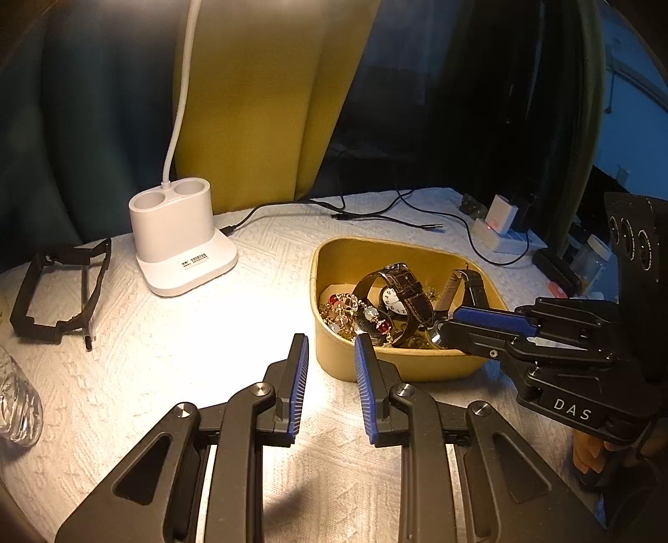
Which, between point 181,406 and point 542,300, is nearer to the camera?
point 181,406

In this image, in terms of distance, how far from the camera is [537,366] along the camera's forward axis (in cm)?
8.5

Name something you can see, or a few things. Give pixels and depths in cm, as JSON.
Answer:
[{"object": "brown-strap watch", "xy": [407, 286], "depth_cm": 16.3}, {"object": "yellow bowl", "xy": [359, 255], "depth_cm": 23.0}]

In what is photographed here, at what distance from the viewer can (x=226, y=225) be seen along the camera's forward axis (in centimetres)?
30.3

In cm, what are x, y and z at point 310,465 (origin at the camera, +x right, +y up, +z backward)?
(-1.2, -11.6, -12.4)

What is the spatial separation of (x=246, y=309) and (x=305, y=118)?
0.787 ft

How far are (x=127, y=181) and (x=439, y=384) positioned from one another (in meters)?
0.390

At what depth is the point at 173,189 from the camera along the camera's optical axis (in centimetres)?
21.3

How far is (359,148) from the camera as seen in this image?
0.399 metres

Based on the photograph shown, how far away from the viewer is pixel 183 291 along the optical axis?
0.207 m

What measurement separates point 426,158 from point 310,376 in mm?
521

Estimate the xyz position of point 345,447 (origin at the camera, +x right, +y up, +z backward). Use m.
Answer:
(0.009, -0.111, -0.136)

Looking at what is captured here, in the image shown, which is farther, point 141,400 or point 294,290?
point 294,290

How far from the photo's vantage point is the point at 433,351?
0.461 ft

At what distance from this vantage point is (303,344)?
0.355 ft

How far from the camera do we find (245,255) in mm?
266

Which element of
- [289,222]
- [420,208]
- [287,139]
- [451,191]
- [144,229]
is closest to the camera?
[144,229]

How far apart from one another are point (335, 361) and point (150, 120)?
1.049 ft
